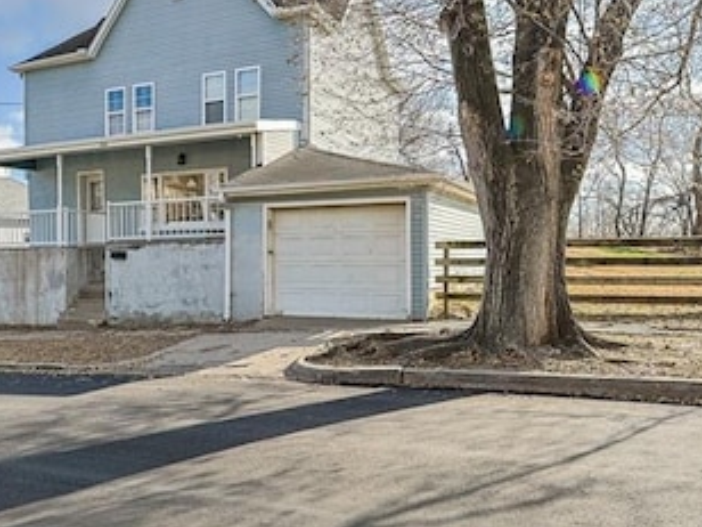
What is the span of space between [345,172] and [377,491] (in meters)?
11.5

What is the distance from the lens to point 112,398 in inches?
340

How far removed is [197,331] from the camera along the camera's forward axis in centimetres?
1508

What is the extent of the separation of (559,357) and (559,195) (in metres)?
2.01

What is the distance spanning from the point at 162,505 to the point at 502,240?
250 inches

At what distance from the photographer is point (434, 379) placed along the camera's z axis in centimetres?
900

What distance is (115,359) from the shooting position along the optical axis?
39.1 feet

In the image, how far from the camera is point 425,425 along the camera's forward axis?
686 cm

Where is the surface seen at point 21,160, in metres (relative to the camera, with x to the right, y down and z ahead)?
(-9.12, -2.86, 20.92)

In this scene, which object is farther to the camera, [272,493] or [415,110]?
[415,110]

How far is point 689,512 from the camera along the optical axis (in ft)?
15.0

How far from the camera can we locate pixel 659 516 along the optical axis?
4496 mm

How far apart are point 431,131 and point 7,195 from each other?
903 inches

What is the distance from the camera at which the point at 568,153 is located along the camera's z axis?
399 inches

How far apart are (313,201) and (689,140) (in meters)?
6.77

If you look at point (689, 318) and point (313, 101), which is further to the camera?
point (313, 101)

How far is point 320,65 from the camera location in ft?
64.0

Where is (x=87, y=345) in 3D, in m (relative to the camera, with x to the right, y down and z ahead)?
(-4.76, 1.48, 13.73)

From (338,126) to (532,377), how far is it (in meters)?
13.5

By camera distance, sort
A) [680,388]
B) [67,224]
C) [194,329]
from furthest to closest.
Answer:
[67,224] → [194,329] → [680,388]

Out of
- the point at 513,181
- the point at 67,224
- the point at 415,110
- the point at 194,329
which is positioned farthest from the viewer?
the point at 67,224

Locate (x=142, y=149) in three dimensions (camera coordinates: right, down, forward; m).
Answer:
(-5.55, -3.03, 20.50)
